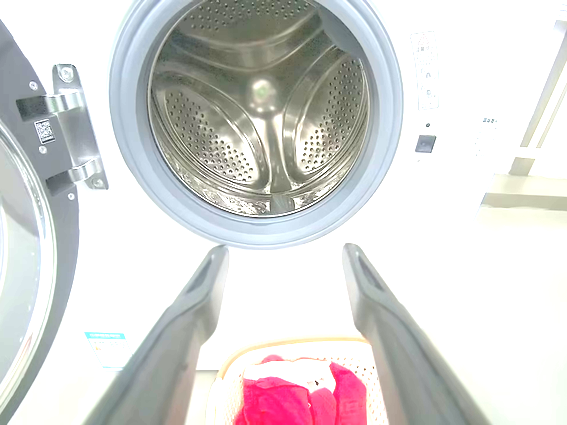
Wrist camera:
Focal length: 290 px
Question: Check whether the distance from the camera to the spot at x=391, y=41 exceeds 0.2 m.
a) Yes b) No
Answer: a)

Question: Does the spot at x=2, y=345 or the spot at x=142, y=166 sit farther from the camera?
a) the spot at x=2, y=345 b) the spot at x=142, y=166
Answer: b)

